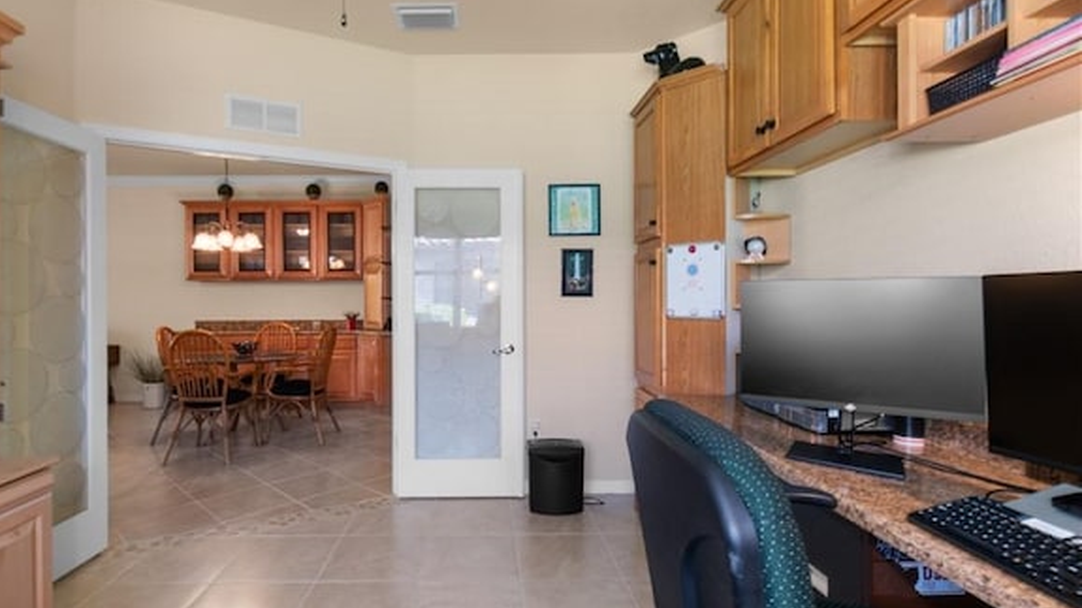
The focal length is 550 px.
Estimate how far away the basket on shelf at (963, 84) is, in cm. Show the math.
Opposite edges: (926, 103), (997, 69)
True span ≈ 19.6 cm
Span in pixels = sqrt((997 - 926)^2 + (103 - 69)^2) = 79 px
Distance = focal length * true span / span in pixels = 550 * 19.6 / 79 = 136.5 cm
